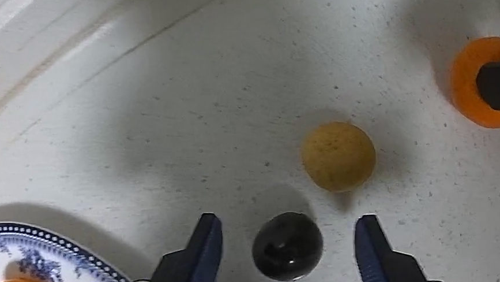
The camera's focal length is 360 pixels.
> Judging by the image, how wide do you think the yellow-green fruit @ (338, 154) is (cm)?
2.7 cm.
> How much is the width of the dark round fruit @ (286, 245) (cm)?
2.7 cm.
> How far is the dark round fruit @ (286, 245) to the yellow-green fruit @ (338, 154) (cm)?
3.8 cm.
